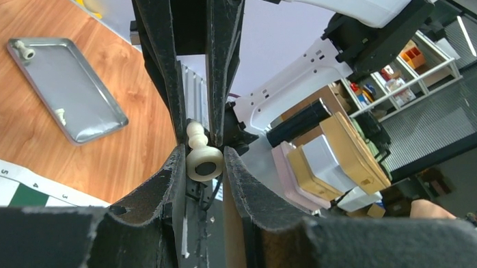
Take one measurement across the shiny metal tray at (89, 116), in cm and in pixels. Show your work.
True size: about 19.7 cm
Edges: (36, 37), (102, 135)
Size in pixels = sqrt((102 - 36)^2 + (135 - 37)^2) = 118 px
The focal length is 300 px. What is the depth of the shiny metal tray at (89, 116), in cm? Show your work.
Distance from the camera = focal length * true size / size in pixels = 300 * 19.7 / 118 = 50.1 cm
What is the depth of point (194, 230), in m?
0.50
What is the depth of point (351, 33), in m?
0.42
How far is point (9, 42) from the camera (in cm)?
43.4
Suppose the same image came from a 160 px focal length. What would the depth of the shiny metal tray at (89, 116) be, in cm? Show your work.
Distance from the camera = focal length * true size / size in pixels = 160 * 19.7 / 118 = 26.7 cm
